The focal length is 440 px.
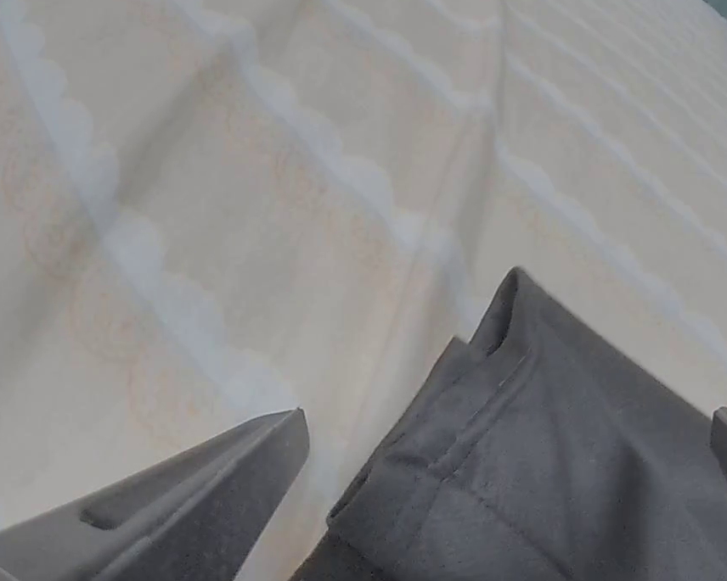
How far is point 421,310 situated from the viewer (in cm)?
14.1

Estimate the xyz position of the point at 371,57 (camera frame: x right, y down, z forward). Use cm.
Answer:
(-0.1, -11.1, 19.6)

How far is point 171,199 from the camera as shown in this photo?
14.0 centimetres

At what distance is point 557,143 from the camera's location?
0.204 metres

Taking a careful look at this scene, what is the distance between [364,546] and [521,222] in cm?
13.1

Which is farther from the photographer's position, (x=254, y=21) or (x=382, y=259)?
(x=254, y=21)

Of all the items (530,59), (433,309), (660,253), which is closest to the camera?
(433,309)

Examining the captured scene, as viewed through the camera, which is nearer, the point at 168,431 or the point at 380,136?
the point at 168,431

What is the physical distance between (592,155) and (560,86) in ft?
0.199

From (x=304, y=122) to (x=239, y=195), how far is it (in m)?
0.043

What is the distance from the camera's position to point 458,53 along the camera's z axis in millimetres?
217

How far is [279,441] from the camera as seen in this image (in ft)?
0.323

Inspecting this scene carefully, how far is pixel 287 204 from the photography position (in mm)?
150

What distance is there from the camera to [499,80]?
207 mm

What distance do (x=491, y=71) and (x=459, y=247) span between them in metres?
0.117

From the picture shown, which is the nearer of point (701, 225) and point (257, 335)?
point (257, 335)

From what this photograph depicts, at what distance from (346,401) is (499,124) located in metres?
0.148

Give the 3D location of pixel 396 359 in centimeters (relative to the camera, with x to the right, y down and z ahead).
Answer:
(0.9, 2.0, 13.4)

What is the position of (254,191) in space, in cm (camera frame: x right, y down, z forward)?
(-3.7, -3.2, 14.9)

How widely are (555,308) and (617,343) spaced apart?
34 mm

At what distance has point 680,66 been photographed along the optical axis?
1.078 ft

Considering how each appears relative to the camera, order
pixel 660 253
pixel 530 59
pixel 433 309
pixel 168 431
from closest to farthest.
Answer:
pixel 168 431 < pixel 433 309 < pixel 660 253 < pixel 530 59

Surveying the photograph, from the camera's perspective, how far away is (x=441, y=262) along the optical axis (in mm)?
150
